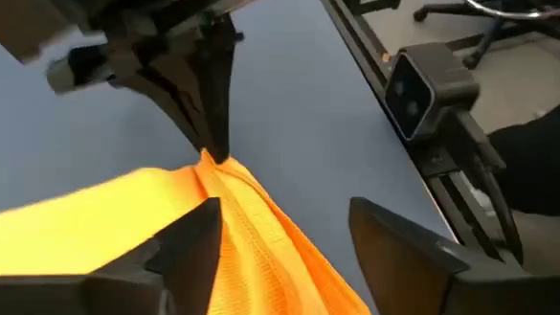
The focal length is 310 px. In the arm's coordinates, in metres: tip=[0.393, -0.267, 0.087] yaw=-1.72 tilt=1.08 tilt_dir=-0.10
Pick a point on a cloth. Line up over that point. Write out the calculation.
Cloth: pixel (280, 288)
Going straight down, the gripper lands at: (291, 286)
Gap right in the picture ≈ -0.006 m
Gap up in the picture ≈ 0.000 m
Picture right, in the arm's axes = (cos(yaw), sin(yaw)) = (cos(-1.72), sin(-1.72)) = (-0.149, -0.989)
Picture up, in the arm's axes = (-sin(yaw), cos(yaw)) = (0.989, -0.149)
Move = gap right × picture right + gap up × picture up = -0.006 × (-0.149, -0.989) + 0.000 × (0.989, -0.149) = (0.001, 0.006) m
Target = tip + move = (0.393, -0.267) + (0.001, 0.006) = (0.394, -0.261) m
Length of the move = √(0.001² + 0.006²) = 0.006 m
Lined up before the move (within 0.02 m)? 0.006 < 0.02, so yes
